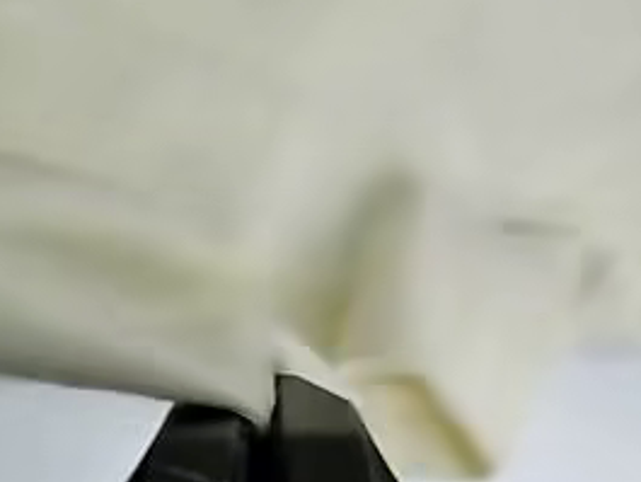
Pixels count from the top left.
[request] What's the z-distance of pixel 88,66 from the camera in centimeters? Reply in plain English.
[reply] About 12.7 cm.
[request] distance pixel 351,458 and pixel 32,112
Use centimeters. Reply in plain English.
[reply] About 8.5 cm apart.
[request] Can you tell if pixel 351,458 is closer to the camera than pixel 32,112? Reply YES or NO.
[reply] YES
